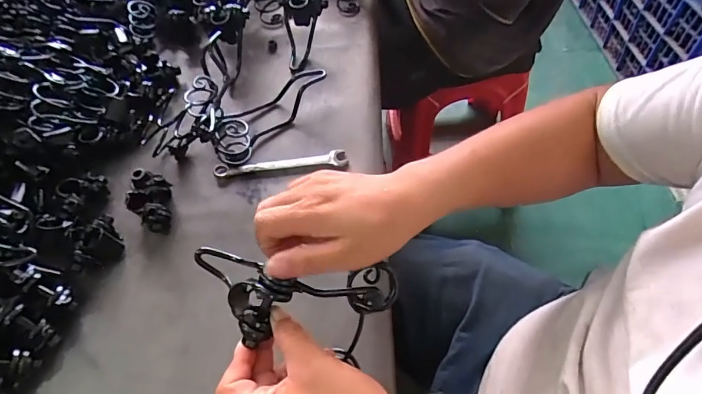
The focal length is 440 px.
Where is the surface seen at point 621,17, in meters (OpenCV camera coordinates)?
(0.909, -0.604, 1.488)

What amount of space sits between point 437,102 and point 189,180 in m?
0.711

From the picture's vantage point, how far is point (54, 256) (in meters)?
0.497

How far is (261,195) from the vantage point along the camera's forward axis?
1.756 feet

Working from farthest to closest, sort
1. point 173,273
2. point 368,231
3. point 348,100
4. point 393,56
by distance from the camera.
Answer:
point 393,56, point 348,100, point 173,273, point 368,231

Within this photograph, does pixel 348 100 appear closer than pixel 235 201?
No

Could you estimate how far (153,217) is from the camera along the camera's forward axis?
50.4cm

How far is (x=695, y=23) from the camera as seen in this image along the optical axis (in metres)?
1.187

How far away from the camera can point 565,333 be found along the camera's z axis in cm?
37.4

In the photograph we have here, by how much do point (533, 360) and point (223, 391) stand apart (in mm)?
265

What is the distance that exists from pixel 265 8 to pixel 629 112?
21.33 inches

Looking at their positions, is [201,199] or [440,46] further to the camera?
[440,46]

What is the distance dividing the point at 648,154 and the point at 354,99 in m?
0.354

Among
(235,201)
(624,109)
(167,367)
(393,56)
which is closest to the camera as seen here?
(624,109)

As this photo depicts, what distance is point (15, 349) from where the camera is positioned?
42.9 centimetres

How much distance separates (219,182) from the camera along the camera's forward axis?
55.0cm

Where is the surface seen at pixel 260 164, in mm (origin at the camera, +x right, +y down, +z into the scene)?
(-114, -40, 553)

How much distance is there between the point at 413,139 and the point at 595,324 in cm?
94.4

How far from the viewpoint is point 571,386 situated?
1.077 feet

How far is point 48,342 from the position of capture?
44.9 centimetres

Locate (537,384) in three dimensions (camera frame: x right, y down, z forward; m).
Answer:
(0.156, 0.157, 0.370)

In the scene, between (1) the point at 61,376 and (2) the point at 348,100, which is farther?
(2) the point at 348,100

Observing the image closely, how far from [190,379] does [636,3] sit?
1.618 metres
